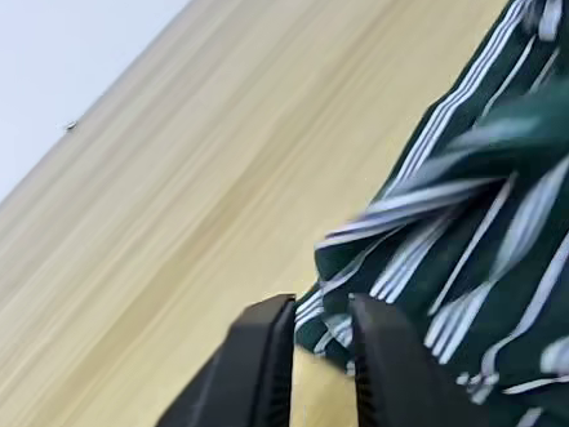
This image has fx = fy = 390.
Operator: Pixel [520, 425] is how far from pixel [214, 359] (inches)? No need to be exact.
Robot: Approx. 4 in
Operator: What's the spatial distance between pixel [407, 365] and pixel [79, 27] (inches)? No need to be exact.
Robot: Approx. 27 in
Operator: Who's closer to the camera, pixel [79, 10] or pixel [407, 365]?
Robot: Pixel [407, 365]
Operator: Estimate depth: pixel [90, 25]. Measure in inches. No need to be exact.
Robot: Approx. 25 in
